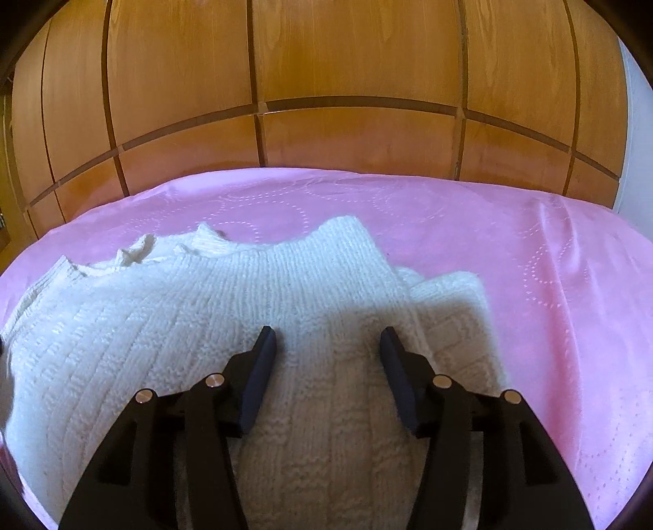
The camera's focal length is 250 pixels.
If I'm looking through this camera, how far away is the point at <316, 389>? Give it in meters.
0.098 m
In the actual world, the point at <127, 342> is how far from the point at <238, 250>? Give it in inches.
4.4 in
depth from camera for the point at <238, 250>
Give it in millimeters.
192 mm
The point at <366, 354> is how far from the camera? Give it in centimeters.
11.0 cm
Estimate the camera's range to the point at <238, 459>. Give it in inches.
2.8 in
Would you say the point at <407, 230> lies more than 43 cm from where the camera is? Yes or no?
No
